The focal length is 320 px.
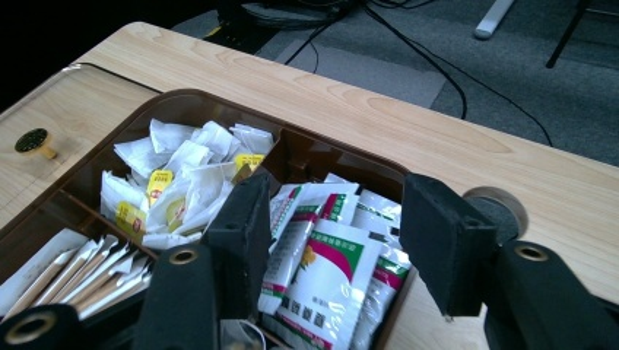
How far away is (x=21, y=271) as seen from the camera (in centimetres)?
21.4

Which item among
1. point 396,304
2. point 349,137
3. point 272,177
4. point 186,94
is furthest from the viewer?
point 349,137

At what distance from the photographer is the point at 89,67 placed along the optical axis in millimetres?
424

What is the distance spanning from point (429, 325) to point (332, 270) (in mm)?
80

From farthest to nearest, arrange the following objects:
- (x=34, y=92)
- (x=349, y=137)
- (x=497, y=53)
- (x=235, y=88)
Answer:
(x=497, y=53) → (x=34, y=92) → (x=235, y=88) → (x=349, y=137)

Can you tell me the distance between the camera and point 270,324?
19.5cm

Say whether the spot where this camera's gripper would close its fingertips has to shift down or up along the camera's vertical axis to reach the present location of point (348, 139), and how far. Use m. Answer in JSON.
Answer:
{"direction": "up", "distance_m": 0.040}

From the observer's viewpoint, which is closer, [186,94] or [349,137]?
[186,94]

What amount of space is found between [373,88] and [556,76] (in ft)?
2.232

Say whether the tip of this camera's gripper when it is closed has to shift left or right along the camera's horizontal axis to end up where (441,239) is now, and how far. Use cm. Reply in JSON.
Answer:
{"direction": "right", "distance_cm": 2.3}

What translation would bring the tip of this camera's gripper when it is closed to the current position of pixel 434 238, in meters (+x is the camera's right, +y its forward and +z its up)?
(0.023, -0.032, -0.010)

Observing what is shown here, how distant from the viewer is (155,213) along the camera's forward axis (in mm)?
220

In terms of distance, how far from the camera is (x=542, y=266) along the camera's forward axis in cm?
6.1

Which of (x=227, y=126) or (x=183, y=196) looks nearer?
(x=183, y=196)

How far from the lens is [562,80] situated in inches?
45.93

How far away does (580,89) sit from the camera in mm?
1133

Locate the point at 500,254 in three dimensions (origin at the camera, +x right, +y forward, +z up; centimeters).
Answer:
(4.1, 6.8, -1.7)

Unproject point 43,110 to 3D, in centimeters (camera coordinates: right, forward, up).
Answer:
(-32.7, 38.7, 8.0)

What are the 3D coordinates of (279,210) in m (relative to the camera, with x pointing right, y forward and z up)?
(-0.022, 0.238, -0.027)

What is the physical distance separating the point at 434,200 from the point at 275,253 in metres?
0.145

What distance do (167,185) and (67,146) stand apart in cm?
20.4

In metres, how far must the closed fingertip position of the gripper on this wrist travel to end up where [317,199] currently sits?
0.115

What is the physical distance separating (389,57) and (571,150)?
74.7 cm

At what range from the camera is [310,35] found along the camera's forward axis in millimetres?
1526

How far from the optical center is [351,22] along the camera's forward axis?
1543mm

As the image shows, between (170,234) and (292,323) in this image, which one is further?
(170,234)

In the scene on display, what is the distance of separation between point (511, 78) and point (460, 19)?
0.428 m
